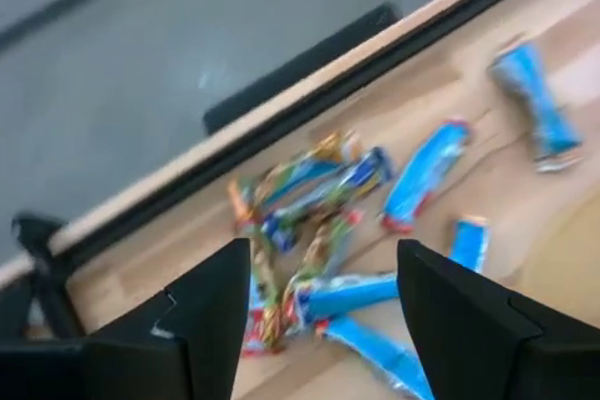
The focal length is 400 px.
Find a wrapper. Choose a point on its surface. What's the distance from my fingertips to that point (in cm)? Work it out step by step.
Where the fingertips would meet: pixel (324, 256), depth ≈ 11.0 cm
Wrapper: pixel (437, 156), depth ≈ 37.5 cm
Ahead = object depth - fingertip depth = 37.5 - 11.0 = 26.5 cm
Right of the fingertips ≈ 13.0 cm
Down from the fingertips ≈ -4.6 cm
Straight-line distance = √(ahead² + right² + down²) = √(26.5² + 13.0² + (-4.6)²) = 29.9 cm
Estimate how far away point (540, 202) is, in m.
0.385
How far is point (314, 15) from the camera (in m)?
1.374
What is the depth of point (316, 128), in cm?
41.1
